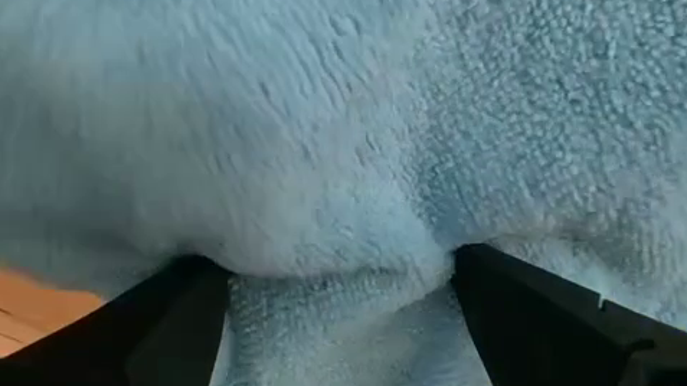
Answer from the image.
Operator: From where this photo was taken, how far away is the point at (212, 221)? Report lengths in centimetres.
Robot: about 8.3 cm
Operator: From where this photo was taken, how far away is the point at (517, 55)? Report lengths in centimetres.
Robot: about 8.3 cm
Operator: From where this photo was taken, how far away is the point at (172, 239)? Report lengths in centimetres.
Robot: about 8.6 cm
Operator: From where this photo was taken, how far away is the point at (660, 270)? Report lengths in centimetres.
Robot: about 10.5 cm
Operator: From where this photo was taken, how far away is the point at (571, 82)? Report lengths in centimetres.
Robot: about 8.6 cm
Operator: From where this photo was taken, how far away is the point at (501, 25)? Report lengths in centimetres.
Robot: about 8.0 cm
